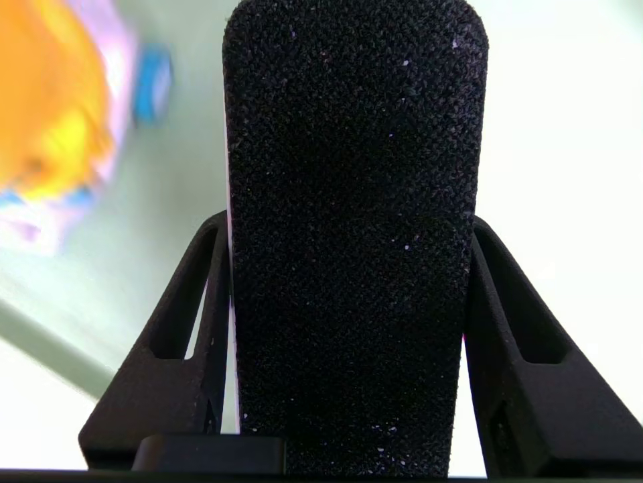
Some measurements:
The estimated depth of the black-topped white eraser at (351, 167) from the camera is 9.1 centimeters.
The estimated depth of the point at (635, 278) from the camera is 20.7 centimeters.
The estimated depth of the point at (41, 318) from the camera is 17.4 centimeters.
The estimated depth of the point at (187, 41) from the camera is 16.9 centimeters.
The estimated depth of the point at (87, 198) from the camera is 17.1 centimeters.
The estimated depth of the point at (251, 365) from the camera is 10.4 centimeters.
